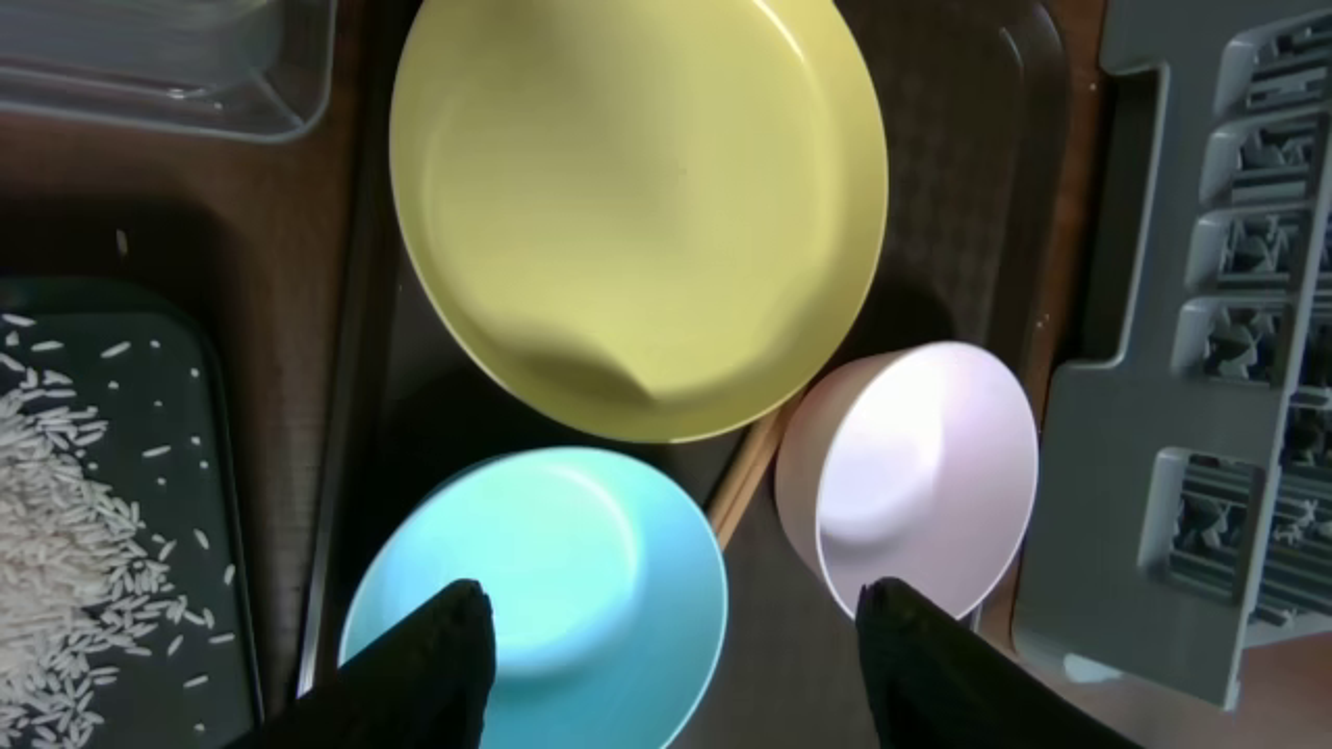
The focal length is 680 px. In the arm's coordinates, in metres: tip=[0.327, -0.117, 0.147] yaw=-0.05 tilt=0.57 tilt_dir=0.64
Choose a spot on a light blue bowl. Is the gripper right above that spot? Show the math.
Light blue bowl: at (562, 523)
Going straight down, the gripper lands at: (490, 451)
Error right in the image: about 0.033 m
Error up in the image: about -0.035 m
Image right, in the arm's axes = (cos(yaw), sin(yaw)) = (cos(-0.05), sin(-0.05)) = (0.999, -0.050)
Image up, in the arm's axes = (-sin(yaw), cos(yaw)) = (0.050, 0.999)
Move = error right * image right + error up * image up = 0.033 * (0.999, -0.050) + (-0.035) * (0.050, 0.999) = (0.031, -0.037) m
Target = tip + move = (0.327, -0.117) + (0.031, -0.037) = (0.358, -0.154) m
Distance to move = sqrt(0.031^2 + (-0.037)^2) = 0.048 m
Lined up (within 0.02 m)? 0.048 >= 0.02, so no
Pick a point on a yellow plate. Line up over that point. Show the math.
Yellow plate: at (639, 155)
Going straight down, the gripper lands at: (490, 451)
Error right in the image: about 0.061 m
Error up in the image: about 0.097 m
Image right, in the arm's axes = (cos(yaw), sin(yaw)) = (cos(-0.05), sin(-0.05)) = (0.999, -0.050)
Image up, in the arm's axes = (-sin(yaw), cos(yaw)) = (0.050, 0.999)
Move = error right * image right + error up * image up = 0.061 * (0.999, -0.050) + 0.097 * (0.050, 0.999) = (0.066, 0.094) m
Target = tip + move = (0.327, -0.117) + (0.066, 0.094) = (0.393, -0.023) m
Distance to move = sqrt(0.066^2 + 0.094^2) = 0.115 m
Lined up to begin with (within 0.02 m)? 0.115 >= 0.02, so no
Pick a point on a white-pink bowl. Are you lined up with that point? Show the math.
White-pink bowl: at (908, 444)
Going straight down, the gripper lands at: (490, 451)
Error right in the image: about 0.201 m
Error up in the image: about -0.020 m
Image right, in the arm's axes = (cos(yaw), sin(yaw)) = (cos(-0.05), sin(-0.05)) = (0.999, -0.050)
Image up, in the arm's axes = (-sin(yaw), cos(yaw)) = (0.050, 0.999)
Move = error right * image right + error up * image up = 0.201 * (0.999, -0.050) + (-0.020) * (0.050, 0.999) = (0.200, -0.030) m
Target = tip + move = (0.327, -0.117) + (0.200, -0.030) = (0.527, -0.147) m
Distance to move = sqrt(0.200^2 + (-0.030)^2) = 0.202 m
Lined up (within 0.02 m)? 0.202 >= 0.02, so no
